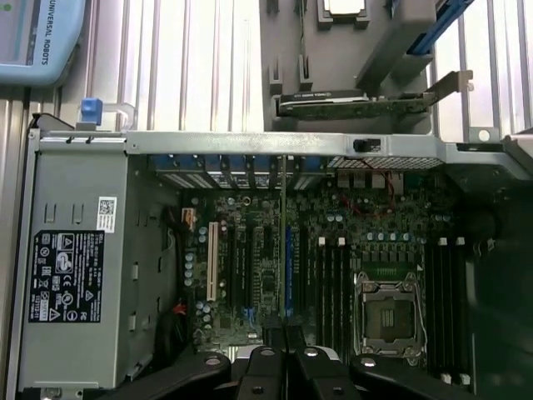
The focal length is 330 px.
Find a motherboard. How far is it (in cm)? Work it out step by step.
Position in the image: (328, 256)
Edges: (185, 258), (425, 269)
Size in the image = sqrt((425 - 185)^2 + (269 - 258)^2) = 240 px
Physical size: about 27.2 cm
Distance from the camera = focal length * physical size / size in the image = 330 * 27.2 / 240 = 37.4 cm
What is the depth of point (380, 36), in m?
0.414
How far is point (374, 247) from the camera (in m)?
0.375
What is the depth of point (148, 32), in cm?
42.0
